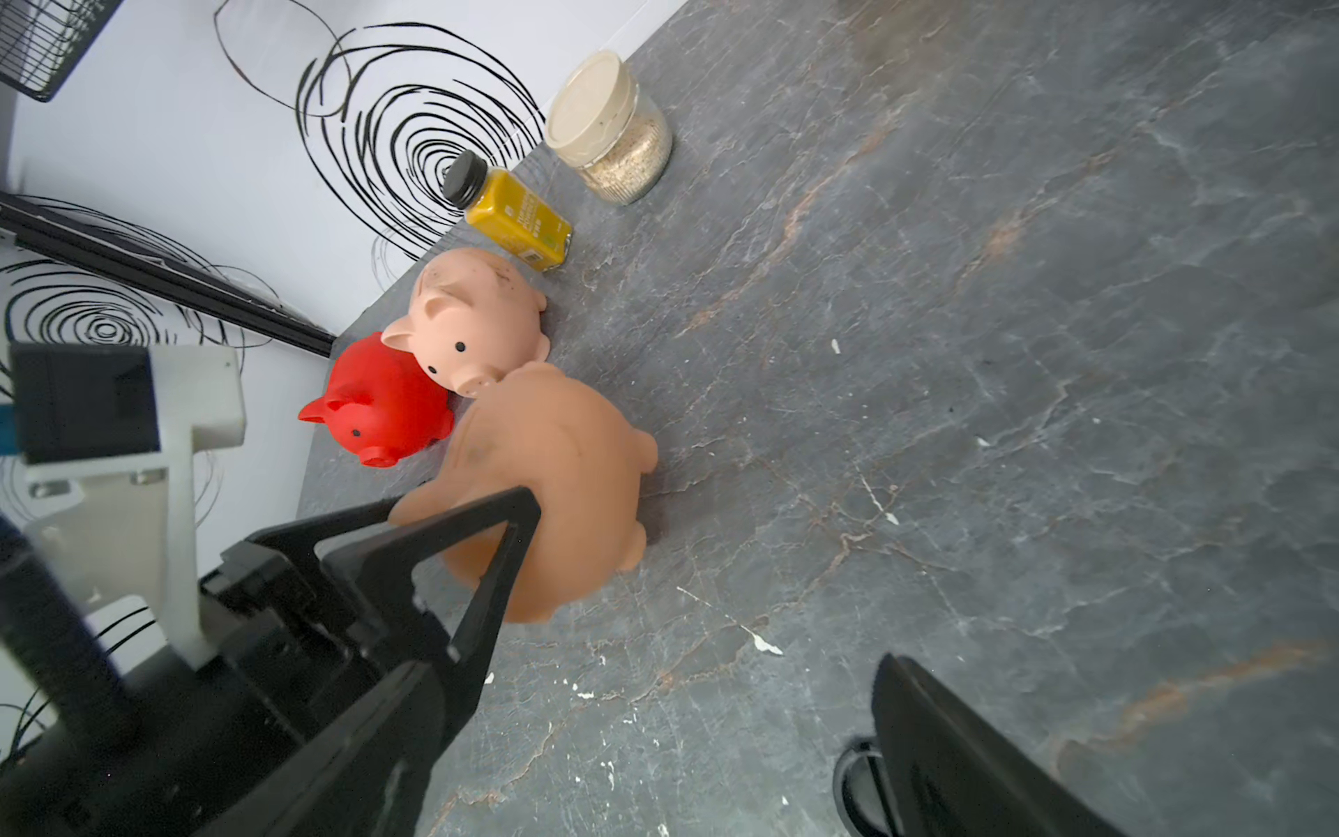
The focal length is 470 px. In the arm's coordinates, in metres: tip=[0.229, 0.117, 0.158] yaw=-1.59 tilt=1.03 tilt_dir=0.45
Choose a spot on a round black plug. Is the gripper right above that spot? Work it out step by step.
Round black plug: at (858, 778)
Going straight down, the gripper lands at: (863, 658)
Error right in the image ≈ -0.009 m
Error up in the image ≈ -0.042 m
Image right, in the arm's axes = (cos(yaw), sin(yaw)) = (cos(-1.59), sin(-1.59)) = (-0.019, -1.000)
Image up, in the arm's axes = (-sin(yaw), cos(yaw)) = (1.000, -0.019)
Move = error right · image right + error up · image up = -0.009 · (-0.019, -1.000) + (-0.042) · (1.000, -0.019) = (-0.042, 0.010) m
Goal = tip + move = (0.229, 0.117) + (-0.042, 0.010) = (0.187, 0.127) m
Length of the move = √((-0.042)² + 0.010²) = 0.043 m
Lined up (within 0.02 m)? 0.043 ≥ 0.02, so no
